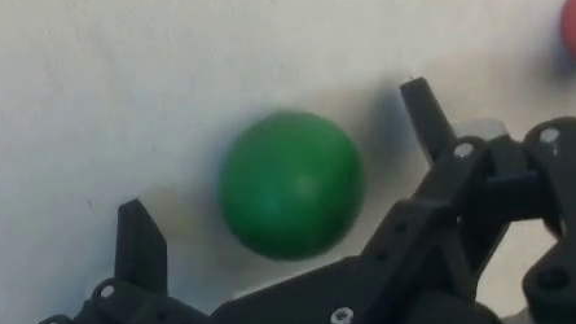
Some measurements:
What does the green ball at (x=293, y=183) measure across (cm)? 4 centimeters
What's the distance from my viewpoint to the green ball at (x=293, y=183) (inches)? 8 inches
